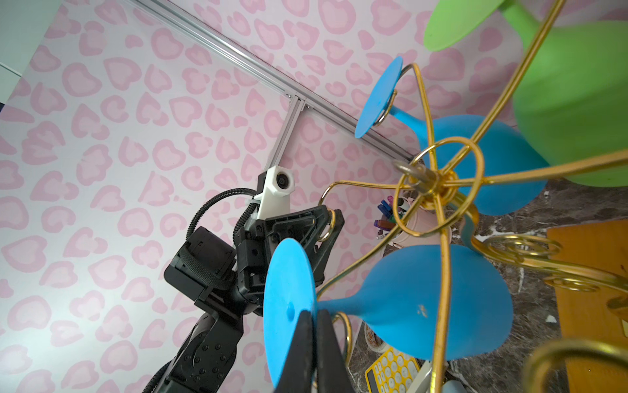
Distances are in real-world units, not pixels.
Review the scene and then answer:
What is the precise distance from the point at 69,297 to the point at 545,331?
0.869 m

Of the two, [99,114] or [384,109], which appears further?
[99,114]

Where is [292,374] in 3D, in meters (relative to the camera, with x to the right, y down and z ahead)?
(-0.005, 0.046, 0.062)

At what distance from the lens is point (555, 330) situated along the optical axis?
0.920 feet

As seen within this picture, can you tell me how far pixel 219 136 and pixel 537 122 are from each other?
0.596 meters

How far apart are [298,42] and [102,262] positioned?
646 mm

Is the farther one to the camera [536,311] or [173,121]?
[173,121]

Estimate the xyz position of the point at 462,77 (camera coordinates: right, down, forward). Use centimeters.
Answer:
(27.7, -20.5, 40.3)

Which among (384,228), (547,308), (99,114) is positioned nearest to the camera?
(547,308)

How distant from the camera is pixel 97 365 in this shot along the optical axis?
0.497m

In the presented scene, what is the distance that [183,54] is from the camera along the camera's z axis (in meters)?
0.558

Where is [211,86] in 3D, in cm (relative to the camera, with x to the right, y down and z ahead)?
(-26.2, -27.2, 57.7)

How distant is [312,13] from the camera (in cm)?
41.5

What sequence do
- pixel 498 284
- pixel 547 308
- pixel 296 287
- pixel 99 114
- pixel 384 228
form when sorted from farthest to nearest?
pixel 99 114
pixel 384 228
pixel 547 308
pixel 498 284
pixel 296 287

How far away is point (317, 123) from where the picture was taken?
662 millimetres

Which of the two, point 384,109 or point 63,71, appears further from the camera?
point 63,71

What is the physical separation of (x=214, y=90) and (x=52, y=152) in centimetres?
37.0

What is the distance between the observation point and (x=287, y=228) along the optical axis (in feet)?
0.784

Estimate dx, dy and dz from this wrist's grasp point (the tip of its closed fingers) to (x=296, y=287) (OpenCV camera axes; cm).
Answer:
(-0.9, -0.7, 2.0)

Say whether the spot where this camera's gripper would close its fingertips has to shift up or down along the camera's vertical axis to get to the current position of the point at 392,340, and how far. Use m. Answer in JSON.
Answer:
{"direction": "down", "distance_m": 0.033}

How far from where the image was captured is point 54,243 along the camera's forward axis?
481 millimetres

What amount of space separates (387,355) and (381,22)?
61.1cm

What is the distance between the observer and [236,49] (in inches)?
22.17

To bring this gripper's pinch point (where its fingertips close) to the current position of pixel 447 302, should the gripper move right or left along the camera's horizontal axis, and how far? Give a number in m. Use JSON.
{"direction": "right", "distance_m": 0.068}

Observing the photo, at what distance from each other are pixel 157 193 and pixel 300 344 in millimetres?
602

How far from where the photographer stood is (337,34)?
1.412 feet

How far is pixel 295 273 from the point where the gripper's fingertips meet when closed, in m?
0.027
